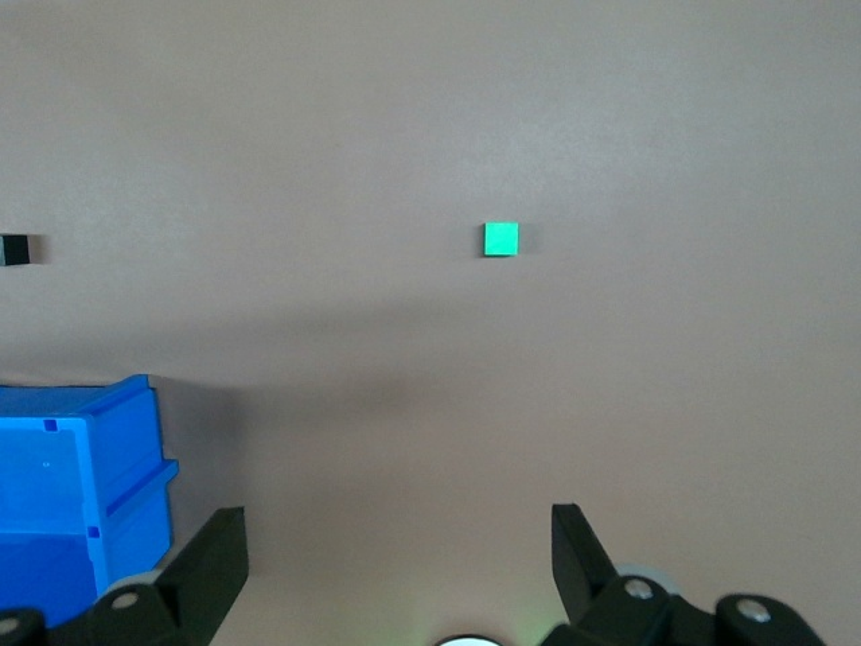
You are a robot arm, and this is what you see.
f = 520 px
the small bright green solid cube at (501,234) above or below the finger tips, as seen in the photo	Above.
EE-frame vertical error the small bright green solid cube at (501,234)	4.3 inches up.
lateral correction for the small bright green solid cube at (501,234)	Right.
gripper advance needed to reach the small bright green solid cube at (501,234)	16.4 inches.
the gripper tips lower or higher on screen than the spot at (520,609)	Higher.
